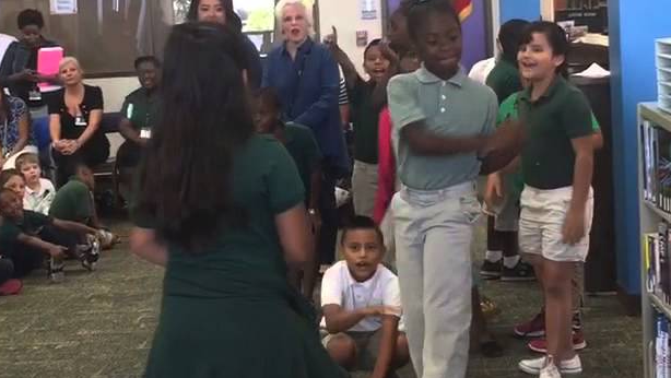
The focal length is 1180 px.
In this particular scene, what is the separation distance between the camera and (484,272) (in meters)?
6.29

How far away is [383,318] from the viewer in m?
4.45

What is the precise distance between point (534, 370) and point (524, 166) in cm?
77

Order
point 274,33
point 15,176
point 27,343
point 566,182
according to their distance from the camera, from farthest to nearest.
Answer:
point 274,33 → point 15,176 → point 27,343 → point 566,182

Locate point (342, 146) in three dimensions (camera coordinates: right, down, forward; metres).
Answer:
(0.03, -0.20, 5.43)

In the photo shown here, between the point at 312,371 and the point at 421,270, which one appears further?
the point at 421,270

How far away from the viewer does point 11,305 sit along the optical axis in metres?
6.11

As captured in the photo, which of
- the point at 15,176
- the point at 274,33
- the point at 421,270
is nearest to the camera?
the point at 421,270

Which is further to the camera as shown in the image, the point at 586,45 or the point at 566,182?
the point at 586,45

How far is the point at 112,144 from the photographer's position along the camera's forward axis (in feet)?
32.9

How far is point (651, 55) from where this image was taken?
5345 mm

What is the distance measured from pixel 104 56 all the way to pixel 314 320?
8217 millimetres

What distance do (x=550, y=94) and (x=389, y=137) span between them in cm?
62

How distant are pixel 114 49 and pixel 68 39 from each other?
0.41 meters

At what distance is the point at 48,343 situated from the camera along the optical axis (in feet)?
17.4

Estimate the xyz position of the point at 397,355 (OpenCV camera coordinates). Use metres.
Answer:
(0.23, 0.62, 4.40)

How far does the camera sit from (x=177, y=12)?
33.9 feet

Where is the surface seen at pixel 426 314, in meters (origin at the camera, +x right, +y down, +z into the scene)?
(0.26, 0.36, 3.39)

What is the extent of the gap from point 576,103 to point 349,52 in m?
5.85

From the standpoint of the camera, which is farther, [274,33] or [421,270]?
[274,33]

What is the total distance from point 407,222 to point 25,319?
2.98 m

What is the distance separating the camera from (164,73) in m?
2.32

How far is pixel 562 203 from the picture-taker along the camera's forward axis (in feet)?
14.1
